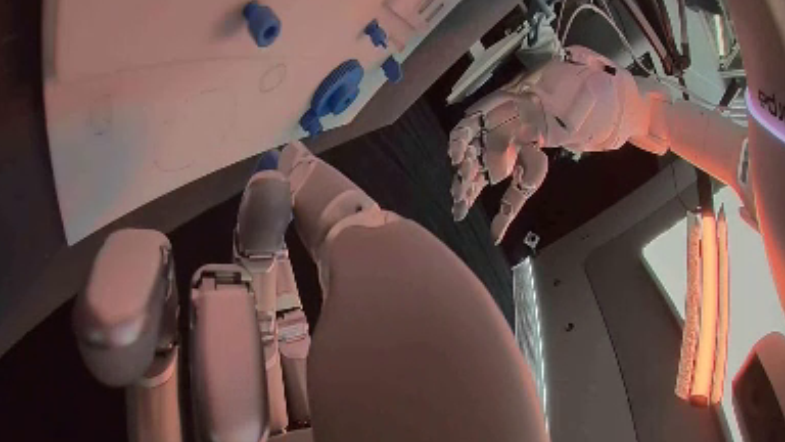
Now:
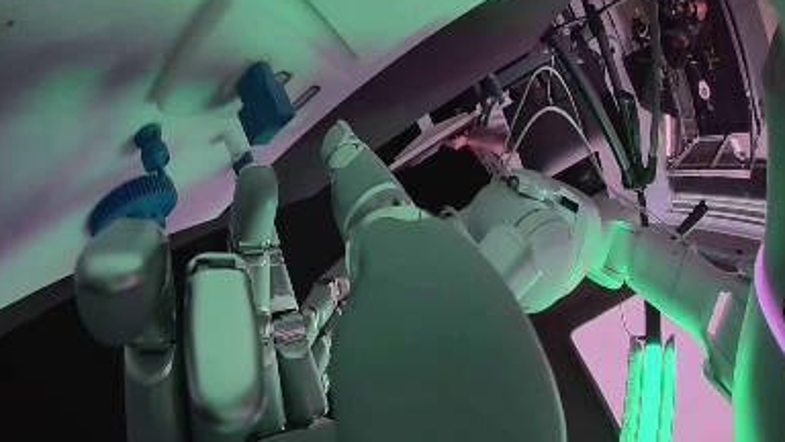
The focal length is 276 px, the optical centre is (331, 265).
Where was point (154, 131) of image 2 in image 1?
[373, 28]
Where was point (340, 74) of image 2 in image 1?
[448, 1]
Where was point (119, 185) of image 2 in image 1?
[339, 65]
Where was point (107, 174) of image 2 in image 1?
[341, 54]
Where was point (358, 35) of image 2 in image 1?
out of view
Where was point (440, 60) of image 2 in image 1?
out of view
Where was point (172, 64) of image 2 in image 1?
out of view
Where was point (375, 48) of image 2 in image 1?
out of view
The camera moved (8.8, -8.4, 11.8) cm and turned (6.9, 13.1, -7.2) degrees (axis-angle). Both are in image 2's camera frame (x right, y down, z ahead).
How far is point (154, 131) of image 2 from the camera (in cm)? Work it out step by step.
In image 1: (373, 28)
Lens distortion: too large to triangulate
Estimated depth ≈ 10.8 cm
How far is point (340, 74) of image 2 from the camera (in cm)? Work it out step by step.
In image 1: (448, 1)
Lens distortion: too large to triangulate
Estimated depth ≈ 16.9 cm
